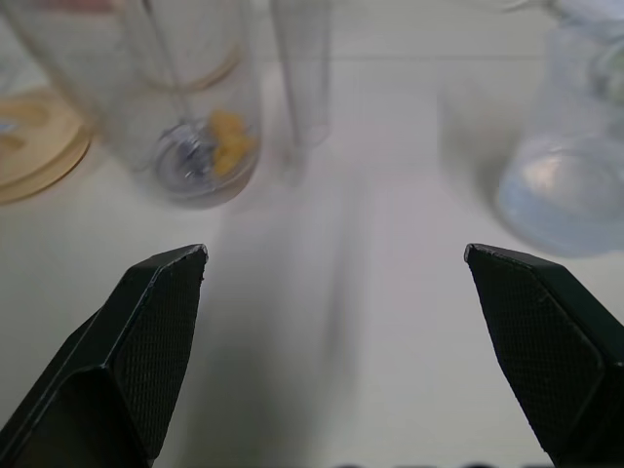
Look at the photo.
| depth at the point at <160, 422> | 0.068m |
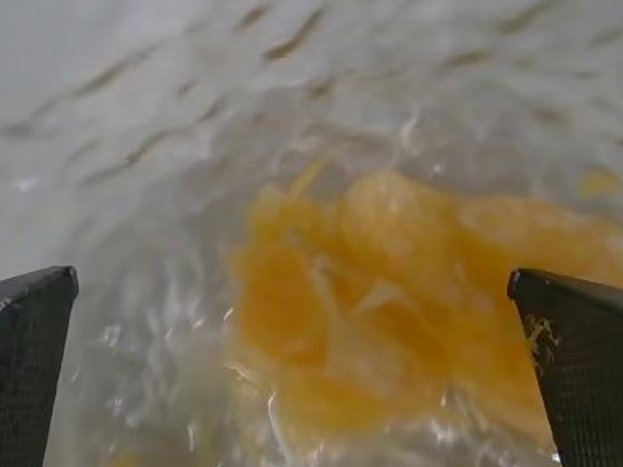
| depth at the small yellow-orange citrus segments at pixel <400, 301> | 0.116m |
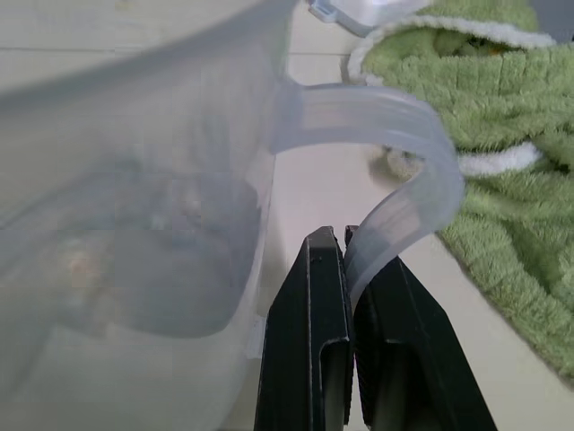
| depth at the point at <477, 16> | 0.218m |
